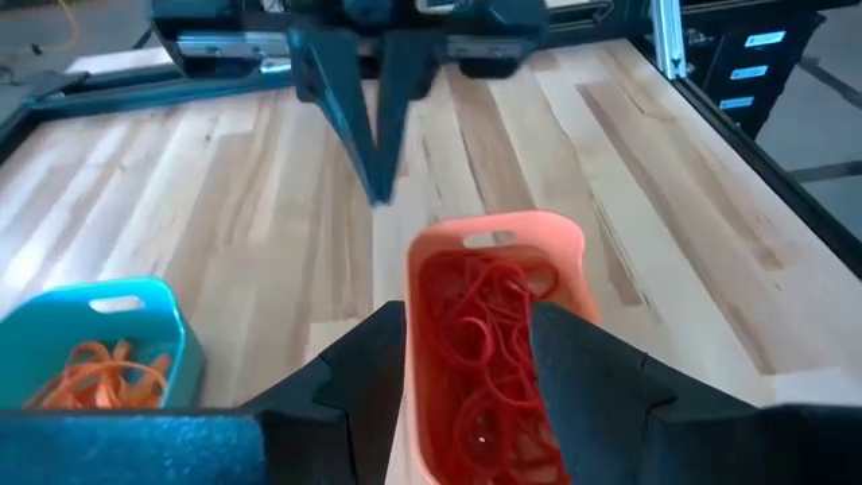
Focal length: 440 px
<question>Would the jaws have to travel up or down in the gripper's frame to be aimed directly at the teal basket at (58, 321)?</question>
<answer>down</answer>
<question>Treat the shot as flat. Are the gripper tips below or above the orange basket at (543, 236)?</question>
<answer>below</answer>
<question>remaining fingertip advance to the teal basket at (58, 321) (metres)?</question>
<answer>0.136</answer>
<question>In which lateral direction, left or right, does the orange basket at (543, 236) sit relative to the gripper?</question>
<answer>right</answer>
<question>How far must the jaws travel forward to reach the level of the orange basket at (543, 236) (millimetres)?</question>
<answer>157</answer>
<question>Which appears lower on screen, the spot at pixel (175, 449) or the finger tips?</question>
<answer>the spot at pixel (175, 449)</answer>
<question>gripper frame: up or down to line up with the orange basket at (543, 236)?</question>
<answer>down</answer>
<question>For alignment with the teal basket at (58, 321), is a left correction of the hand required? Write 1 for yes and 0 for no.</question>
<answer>1</answer>
